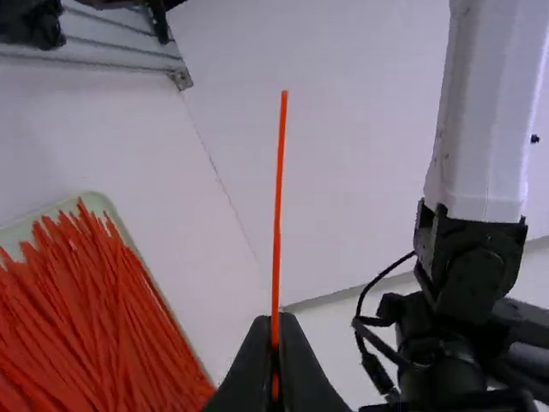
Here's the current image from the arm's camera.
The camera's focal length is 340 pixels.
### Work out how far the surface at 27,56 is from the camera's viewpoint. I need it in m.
0.377 m.

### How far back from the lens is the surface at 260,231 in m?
0.862 m.

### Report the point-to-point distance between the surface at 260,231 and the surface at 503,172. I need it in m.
0.674 m.

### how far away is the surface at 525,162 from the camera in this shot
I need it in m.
0.220 m.

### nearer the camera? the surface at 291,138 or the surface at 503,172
The surface at 503,172.

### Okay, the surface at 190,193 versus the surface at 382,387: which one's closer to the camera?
The surface at 382,387.

